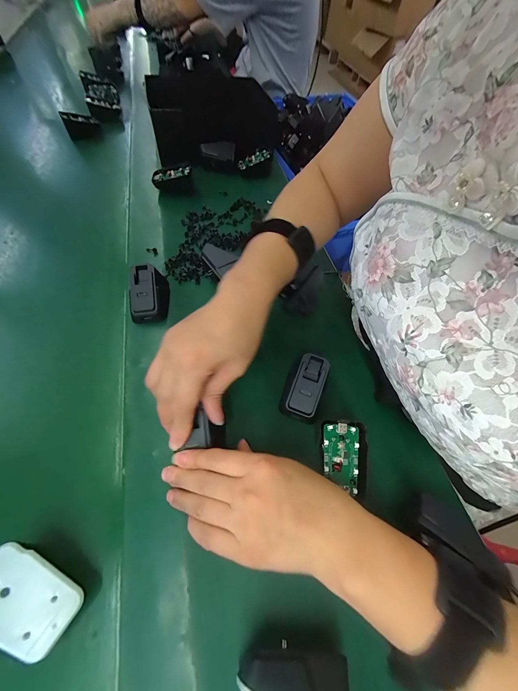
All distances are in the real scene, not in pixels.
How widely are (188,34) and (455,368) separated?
112.4cm

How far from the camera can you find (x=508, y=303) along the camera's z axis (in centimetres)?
14.9

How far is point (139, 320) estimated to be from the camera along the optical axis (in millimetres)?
325

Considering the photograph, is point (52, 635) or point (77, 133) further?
point (77, 133)

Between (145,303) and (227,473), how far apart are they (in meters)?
0.22

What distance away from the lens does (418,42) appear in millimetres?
192

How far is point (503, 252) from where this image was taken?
0.14 metres

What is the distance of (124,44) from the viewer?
2.662ft

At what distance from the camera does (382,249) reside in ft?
0.64

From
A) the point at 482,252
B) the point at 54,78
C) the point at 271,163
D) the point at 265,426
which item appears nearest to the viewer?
the point at 482,252

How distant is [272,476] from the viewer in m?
0.19

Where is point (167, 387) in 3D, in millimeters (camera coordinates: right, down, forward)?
(-73, 33, 216)

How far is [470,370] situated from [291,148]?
733mm

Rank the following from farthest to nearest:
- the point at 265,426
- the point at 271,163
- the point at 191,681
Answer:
the point at 271,163 > the point at 265,426 > the point at 191,681

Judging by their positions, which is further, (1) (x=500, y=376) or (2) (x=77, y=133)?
(2) (x=77, y=133)

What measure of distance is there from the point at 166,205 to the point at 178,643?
1.761 ft

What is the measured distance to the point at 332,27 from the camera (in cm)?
182.7

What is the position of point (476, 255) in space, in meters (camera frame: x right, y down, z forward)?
(0.131, -0.054, 0.163)

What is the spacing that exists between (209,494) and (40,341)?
1615mm

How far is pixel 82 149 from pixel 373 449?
0.85 m

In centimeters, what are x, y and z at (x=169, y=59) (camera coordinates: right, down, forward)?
(-24.7, -78.7, 74.2)

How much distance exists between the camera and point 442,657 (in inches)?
5.84
